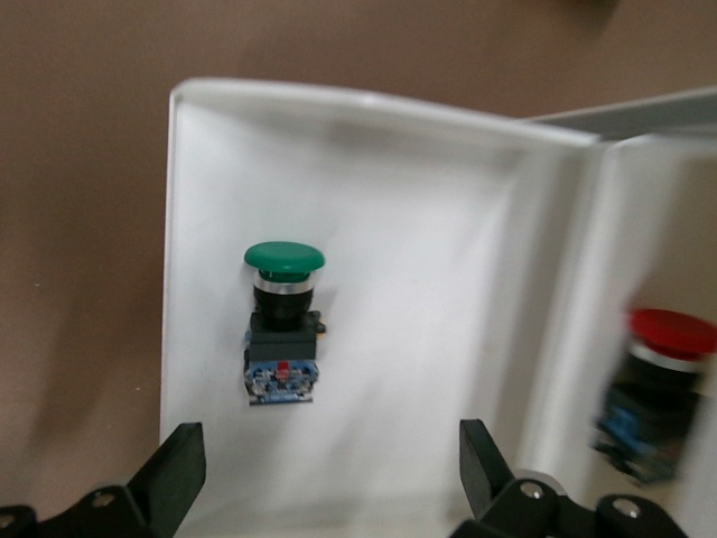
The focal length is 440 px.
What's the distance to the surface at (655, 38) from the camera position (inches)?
13.4 inches

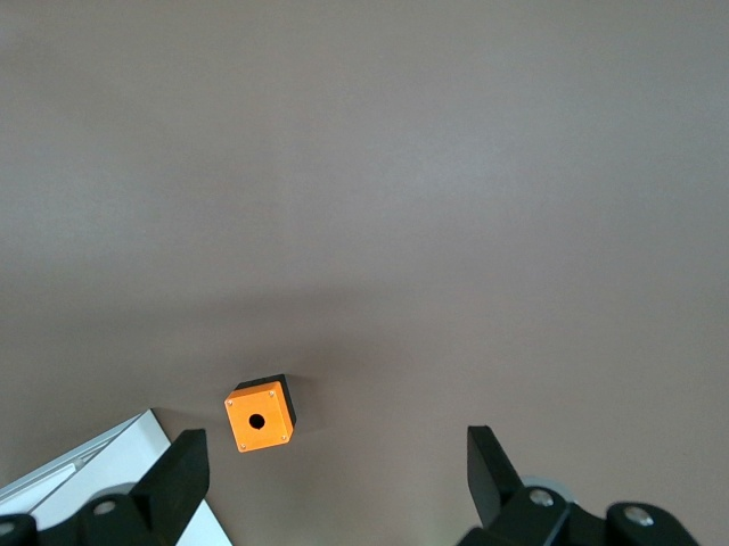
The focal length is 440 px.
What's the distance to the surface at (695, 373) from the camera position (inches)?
24.8 inches

